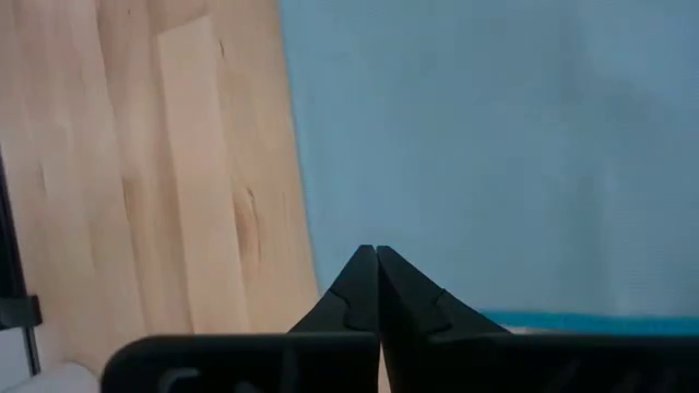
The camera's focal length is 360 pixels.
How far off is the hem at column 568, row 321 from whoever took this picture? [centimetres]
About 13.1 cm.
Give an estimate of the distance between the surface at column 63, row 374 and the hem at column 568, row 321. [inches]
About 13.4 in.
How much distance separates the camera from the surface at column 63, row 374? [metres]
About 0.268 m.
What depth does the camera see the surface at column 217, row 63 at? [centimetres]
About 18.5 cm.
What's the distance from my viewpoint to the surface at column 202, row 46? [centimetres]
About 18.8 cm.
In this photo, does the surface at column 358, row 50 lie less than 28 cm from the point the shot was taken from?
Yes.
